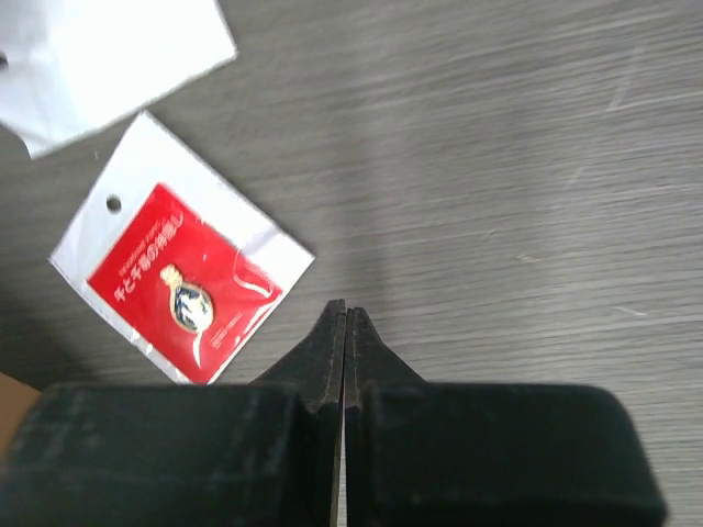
Prompt: Where does the red-and-white packet lie, in metres, relative to the point between the gripper's closed fingertips? Use camera axes x right, y down, z forward.
Response: [-0.088, -0.023, 0.059]

Prompt: Using camera axes x right, y down, z forward, what displacement in metres would take the gripper's fingertips to the red card?
Response: [-0.072, 0.018, 0.060]

